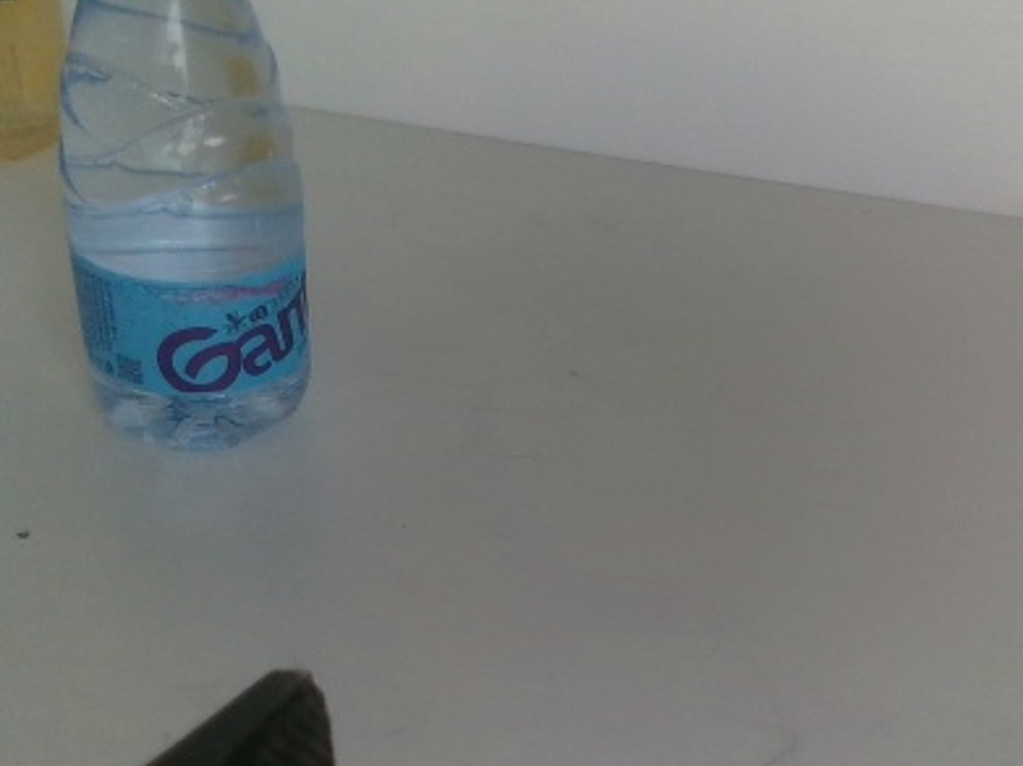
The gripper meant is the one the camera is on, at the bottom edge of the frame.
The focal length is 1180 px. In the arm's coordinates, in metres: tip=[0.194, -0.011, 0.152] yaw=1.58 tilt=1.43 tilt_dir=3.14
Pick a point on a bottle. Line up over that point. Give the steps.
Bottle: pixel (184, 197)
Spot straight below the gripper: below the picture
Error right in the picture ≈ -0.126 m
Error up in the picture ≈ 0.221 m
Picture right, in the arm's axes = (cos(yaw), sin(yaw)) = (cos(1.58), sin(1.58)) = (-0.009, 1.000)
Picture up, in the arm's axes = (-sin(yaw), cos(yaw)) = (-1.000, -0.009)
Move = error right · picture right + error up · picture up = -0.126 · (-0.009, 1.000) + 0.221 · (-1.000, -0.009) = (-0.220, -0.128) m
New position = tip + move = (0.194, -0.011) + (-0.220, -0.128) = (-0.026, -0.139) m
Distance to move = √((-0.220)² + (-0.128)²) = 0.255 m
Lined up before the move (within 0.02 m)? 0.255 ≥ 0.02, so no
